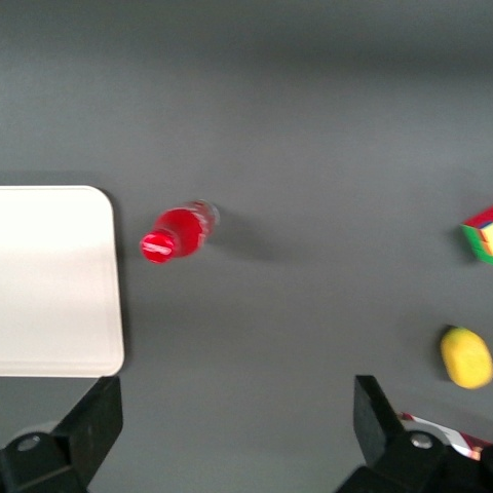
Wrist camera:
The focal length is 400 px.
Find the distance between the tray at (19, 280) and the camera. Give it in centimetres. Maybe 52.8 centimetres.
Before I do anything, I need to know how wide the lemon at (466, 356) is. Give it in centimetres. I'd put it at 5.5 centimetres.
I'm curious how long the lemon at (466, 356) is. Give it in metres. Around 0.080 metres long.
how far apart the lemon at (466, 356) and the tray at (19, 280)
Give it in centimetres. Straight line: 58.8 centimetres.
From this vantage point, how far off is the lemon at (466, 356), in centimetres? The camera is 48.7 centimetres from the lemon at (466, 356).
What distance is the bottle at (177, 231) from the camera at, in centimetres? That's 34.8 centimetres.
